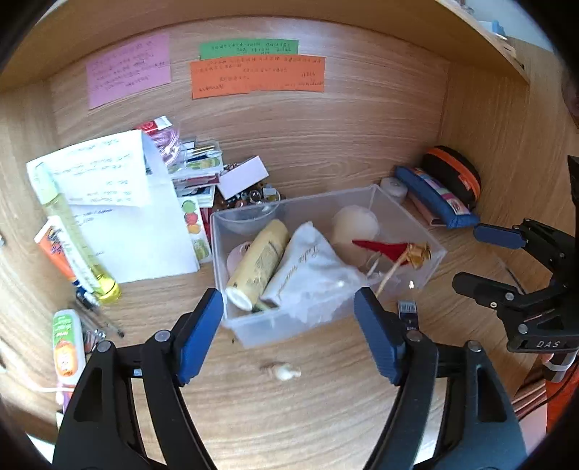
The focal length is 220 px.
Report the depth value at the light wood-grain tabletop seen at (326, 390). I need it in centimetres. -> approx. 18.2 cm
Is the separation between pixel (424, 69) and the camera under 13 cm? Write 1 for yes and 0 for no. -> 0
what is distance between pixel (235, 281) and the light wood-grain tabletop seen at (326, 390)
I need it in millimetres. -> approx. 144 mm
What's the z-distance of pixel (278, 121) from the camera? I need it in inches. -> approx. 13.0 in
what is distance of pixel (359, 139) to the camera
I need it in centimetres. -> approx. 38.9 cm
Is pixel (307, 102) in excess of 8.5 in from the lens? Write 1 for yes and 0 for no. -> 1
